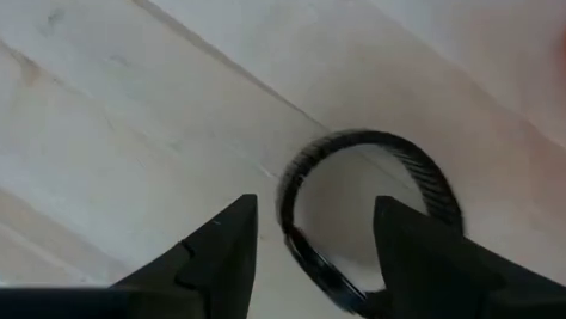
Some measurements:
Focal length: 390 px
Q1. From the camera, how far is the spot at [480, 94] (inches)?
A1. 5.3 inches.

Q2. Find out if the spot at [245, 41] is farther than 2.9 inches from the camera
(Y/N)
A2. Y.

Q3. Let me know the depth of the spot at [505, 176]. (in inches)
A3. 5.6 inches.

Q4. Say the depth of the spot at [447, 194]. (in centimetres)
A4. 13.0 centimetres.

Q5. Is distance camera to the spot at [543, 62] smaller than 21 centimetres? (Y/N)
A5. Y.

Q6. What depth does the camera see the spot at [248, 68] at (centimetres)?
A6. 13.8 centimetres.

